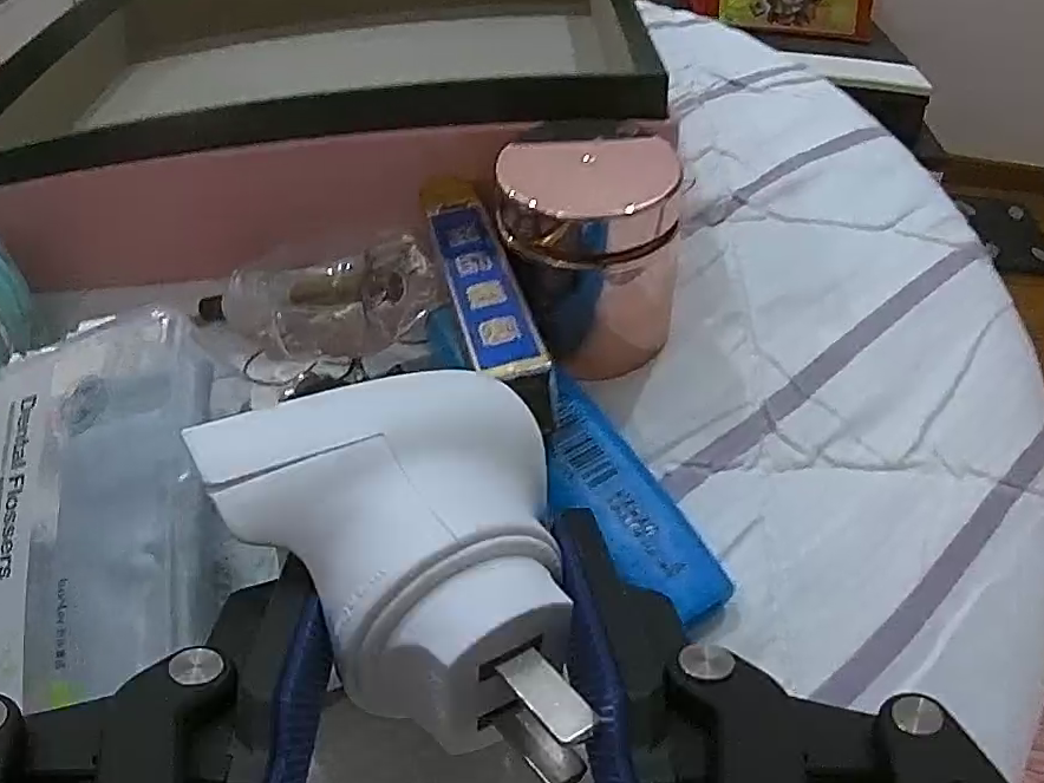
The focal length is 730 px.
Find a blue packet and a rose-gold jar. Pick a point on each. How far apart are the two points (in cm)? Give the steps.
Blue packet: pixel (598, 475), depth ≈ 14.7 cm
Rose-gold jar: pixel (585, 191), depth ≈ 15.8 cm
Difference in the image plane ≈ 6.1 cm
Depth difference = 15.8 - 14.7 = 1.1 cm
Straight-line distance = √(difference in the image plane² + depth difference²) = √(6.1² + 1.1²) = 6.2 cm
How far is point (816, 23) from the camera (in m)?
1.049
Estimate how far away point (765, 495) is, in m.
0.149
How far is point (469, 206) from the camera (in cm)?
18.7
